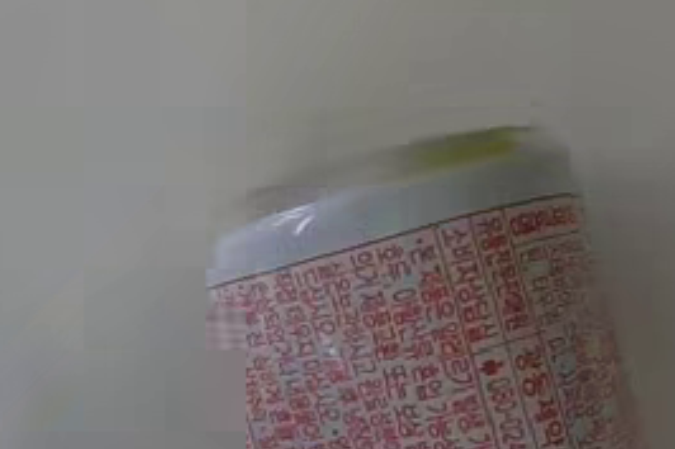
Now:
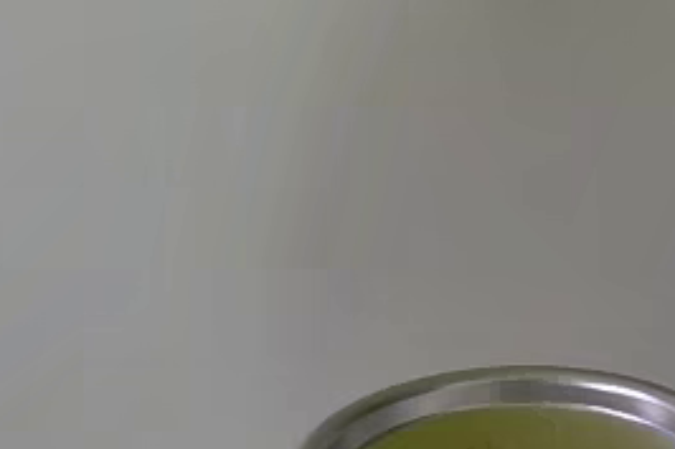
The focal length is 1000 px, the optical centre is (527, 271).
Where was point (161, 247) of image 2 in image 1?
[104, 168]
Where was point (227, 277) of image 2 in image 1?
[184, 207]
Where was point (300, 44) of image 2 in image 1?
out of view
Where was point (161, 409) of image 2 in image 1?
[98, 368]
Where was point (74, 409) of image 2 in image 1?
out of view
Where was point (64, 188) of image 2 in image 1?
out of view
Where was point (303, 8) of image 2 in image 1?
out of view
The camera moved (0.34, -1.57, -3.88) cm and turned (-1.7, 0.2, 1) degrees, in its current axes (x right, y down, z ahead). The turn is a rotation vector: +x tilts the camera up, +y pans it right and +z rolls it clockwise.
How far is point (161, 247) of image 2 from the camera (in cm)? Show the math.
Same point in image 1: (104, 168)
Lens distortion: small
Corrected for the turn = (104, 168) rotated by (1.7, -0.2, -1) degrees = (96, 145)
Shift in y = 145 - 247 = -102 px
Pixels from centre = 145 - 271 = -126 px
Depth = (focal length * move down - pixels from centre * move ahead) / shift = (1000 * (-1.57) - (-126) * (-3.88)) / (-102) = (-1570 - 488.88) / (-102) = -2058.88 / (-102) = 20.2 cm
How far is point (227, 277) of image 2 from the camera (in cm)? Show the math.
Same point in image 1: (184, 207)
Lens distortion: small
Corrected for the turn = (184, 207) rotated by (1.7, -0.2, -1) degrees = (178, 183)
Shift in y = 183 - 277 = -94 px
Pixels from centre = 183 - 271 = -88 px
Depth = (focal length * move down - pixels from centre * move ahead) / shift = (1000 * (-1.57) - (-88) * (-3.88)) / (-94) = (-1570 - 341.44) / (-94) = -1911.44 / (-94) = 20.3 cm
